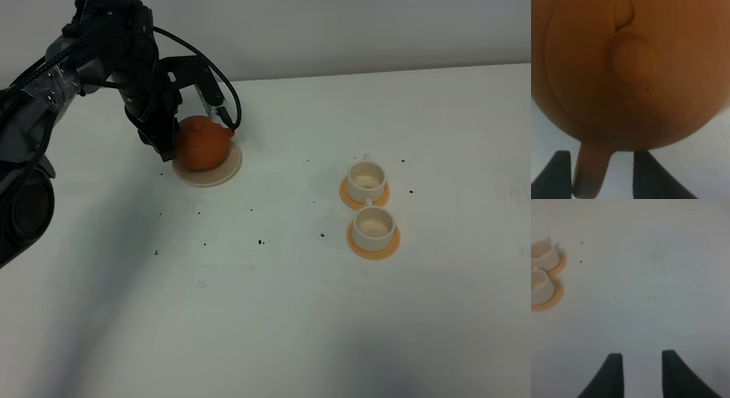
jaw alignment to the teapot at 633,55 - Right by 0.8 cm, then up by 5.0 cm.
